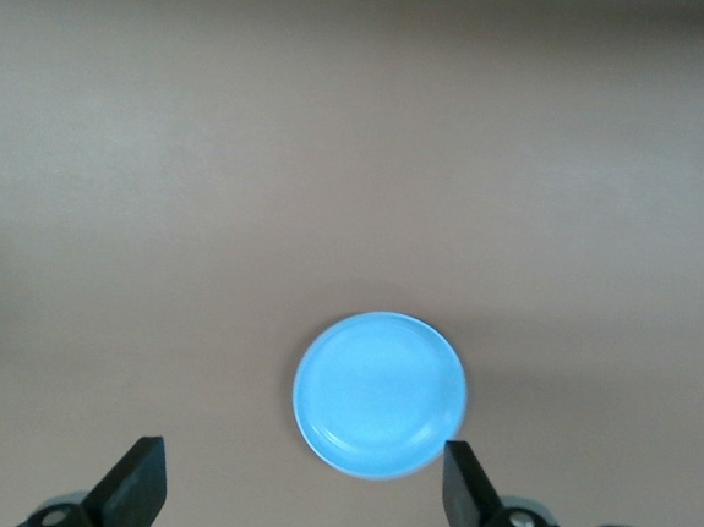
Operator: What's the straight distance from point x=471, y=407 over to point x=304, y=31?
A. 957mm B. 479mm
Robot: B. 479mm
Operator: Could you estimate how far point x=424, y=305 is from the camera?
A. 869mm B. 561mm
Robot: B. 561mm
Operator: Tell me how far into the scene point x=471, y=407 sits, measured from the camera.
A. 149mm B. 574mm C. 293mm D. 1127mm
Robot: B. 574mm
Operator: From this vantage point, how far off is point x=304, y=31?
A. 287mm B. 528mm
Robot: B. 528mm
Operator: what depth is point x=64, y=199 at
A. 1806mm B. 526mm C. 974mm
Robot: B. 526mm
